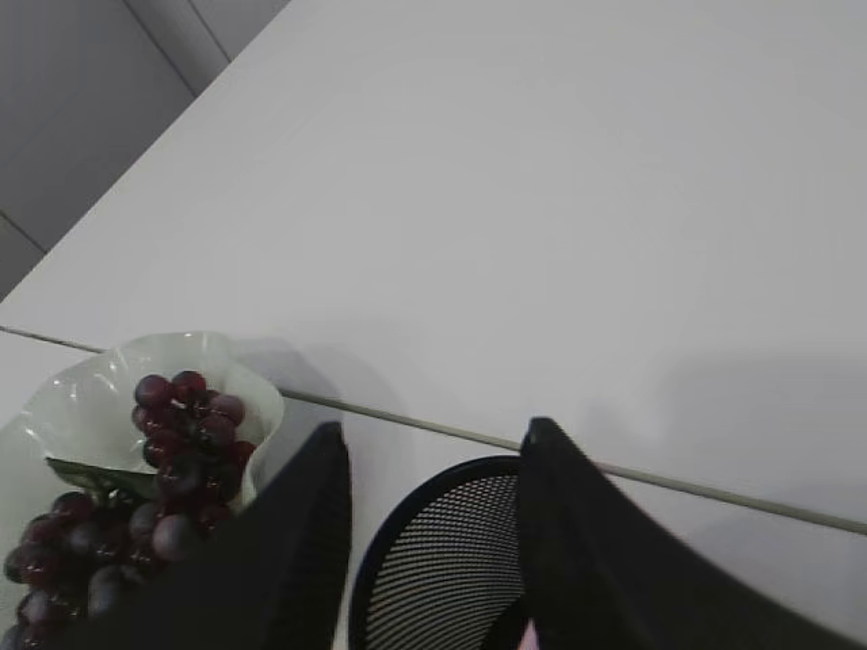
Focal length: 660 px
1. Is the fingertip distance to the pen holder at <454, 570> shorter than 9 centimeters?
no
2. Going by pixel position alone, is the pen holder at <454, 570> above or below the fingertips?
below
